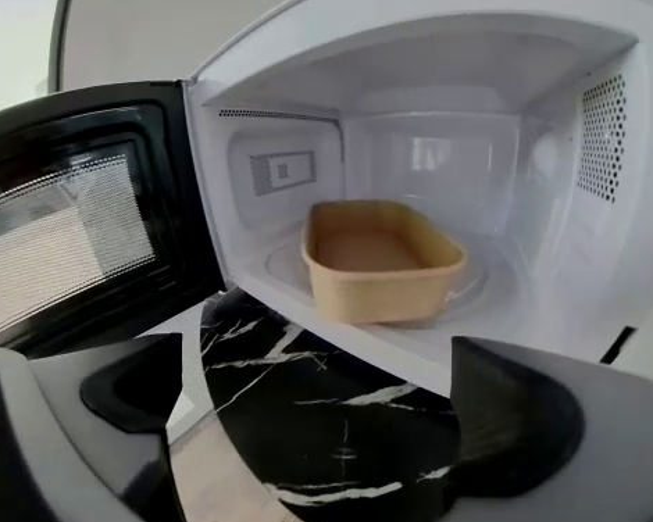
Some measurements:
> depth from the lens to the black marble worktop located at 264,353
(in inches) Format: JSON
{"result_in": 7.2}
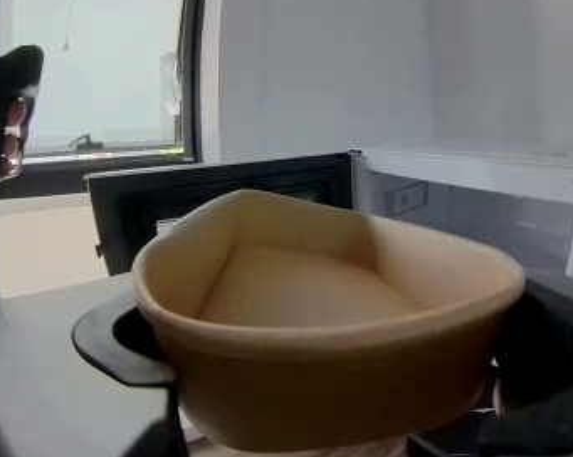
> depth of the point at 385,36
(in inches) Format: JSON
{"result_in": 29.8}
